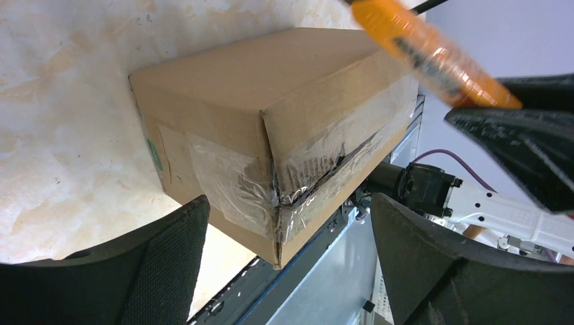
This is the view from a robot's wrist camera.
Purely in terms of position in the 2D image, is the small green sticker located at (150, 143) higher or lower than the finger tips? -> The small green sticker located at (150, 143) is higher in the 2D image.
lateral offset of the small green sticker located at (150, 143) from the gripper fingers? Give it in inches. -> Close to 3.9 in to the left.
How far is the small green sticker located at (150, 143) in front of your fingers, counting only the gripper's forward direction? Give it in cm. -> Around 5.8 cm forward.
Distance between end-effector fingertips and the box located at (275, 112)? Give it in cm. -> Close to 5.0 cm.
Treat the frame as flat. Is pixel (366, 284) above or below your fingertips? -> Pixel (366, 284) appears below the fingertips in the frame.
